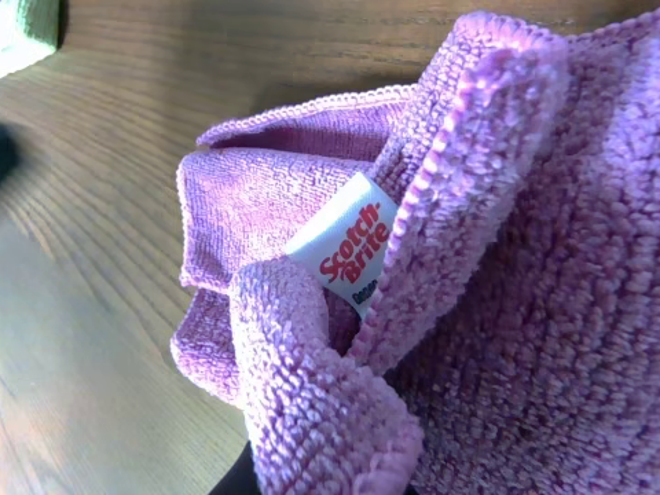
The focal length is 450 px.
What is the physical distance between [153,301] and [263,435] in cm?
19.6

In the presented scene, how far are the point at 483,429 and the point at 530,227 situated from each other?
0.047 metres

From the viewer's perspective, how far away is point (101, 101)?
26.7 cm

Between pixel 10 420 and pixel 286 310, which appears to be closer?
pixel 286 310

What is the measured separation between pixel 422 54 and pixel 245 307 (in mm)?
96

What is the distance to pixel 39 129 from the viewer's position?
1.101 feet

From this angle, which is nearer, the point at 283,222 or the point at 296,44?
the point at 283,222

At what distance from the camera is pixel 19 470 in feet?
1.447

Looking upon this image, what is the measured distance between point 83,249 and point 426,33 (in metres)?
0.267

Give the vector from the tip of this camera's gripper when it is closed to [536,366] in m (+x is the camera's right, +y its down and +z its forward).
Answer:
(0.048, -0.009, 0.001)

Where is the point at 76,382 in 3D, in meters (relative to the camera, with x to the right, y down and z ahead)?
(-0.191, 0.102, 0.325)

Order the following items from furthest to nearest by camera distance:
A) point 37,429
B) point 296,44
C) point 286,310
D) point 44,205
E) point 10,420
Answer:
point 10,420, point 37,429, point 44,205, point 296,44, point 286,310

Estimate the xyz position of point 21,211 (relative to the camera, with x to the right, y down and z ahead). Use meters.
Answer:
(-0.270, -0.032, 0.376)

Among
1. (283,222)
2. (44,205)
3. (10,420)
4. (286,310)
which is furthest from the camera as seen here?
(10,420)

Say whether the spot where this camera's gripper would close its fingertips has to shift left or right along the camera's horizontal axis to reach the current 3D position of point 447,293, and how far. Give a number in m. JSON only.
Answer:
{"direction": "right", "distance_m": 0.028}

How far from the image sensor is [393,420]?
0.221 feet

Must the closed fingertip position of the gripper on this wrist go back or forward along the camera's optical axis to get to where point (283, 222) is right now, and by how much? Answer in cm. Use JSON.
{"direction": "forward", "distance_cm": 5.0}

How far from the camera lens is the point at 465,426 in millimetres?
104

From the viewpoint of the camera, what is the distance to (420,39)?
0.135 m

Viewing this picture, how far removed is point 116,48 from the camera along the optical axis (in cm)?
25.0

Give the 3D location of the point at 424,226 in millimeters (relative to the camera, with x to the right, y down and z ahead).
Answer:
(17, -4, 84)

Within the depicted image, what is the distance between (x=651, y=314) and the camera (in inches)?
3.33

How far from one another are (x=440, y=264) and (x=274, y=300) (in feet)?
0.108

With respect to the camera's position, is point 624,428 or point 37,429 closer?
point 624,428

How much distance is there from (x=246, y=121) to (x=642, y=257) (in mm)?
126

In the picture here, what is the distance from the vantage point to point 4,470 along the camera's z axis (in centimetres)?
47.7

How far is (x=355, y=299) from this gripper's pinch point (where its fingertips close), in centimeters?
2.5
